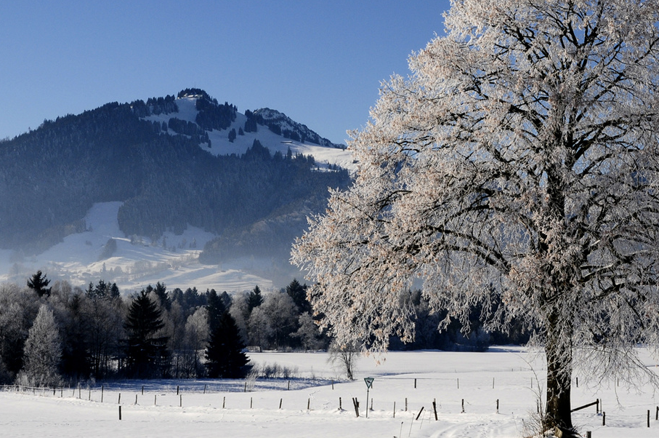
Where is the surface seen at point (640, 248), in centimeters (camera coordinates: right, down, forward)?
(822, 79, 1990)

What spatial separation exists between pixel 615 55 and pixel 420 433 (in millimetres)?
17978

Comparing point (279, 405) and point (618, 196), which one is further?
point (279, 405)

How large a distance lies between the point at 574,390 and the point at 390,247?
48648 mm

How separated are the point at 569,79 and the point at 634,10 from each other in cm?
270

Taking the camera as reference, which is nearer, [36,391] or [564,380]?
[564,380]

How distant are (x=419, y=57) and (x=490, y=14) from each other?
227 centimetres

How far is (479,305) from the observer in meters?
22.5

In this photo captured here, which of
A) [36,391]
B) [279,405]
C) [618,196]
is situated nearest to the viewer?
[618,196]

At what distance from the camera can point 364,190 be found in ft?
70.6

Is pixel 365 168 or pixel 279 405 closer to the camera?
pixel 365 168

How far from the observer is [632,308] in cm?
1960

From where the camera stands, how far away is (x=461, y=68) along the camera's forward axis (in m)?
20.2

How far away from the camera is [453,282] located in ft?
70.6

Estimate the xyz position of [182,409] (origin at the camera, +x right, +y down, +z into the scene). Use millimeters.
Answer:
(-9269, 12062, 51633)

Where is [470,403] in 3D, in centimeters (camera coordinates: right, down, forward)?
(1005, 1300, 5523)

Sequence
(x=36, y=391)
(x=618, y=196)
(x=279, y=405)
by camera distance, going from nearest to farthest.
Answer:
(x=618, y=196) < (x=279, y=405) < (x=36, y=391)

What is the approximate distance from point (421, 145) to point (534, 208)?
3810mm

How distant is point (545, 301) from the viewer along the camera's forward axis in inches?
785

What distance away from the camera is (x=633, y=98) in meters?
19.6

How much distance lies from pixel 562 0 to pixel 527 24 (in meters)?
1.12

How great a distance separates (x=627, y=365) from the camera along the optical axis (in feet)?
64.3

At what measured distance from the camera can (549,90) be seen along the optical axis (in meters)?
19.4
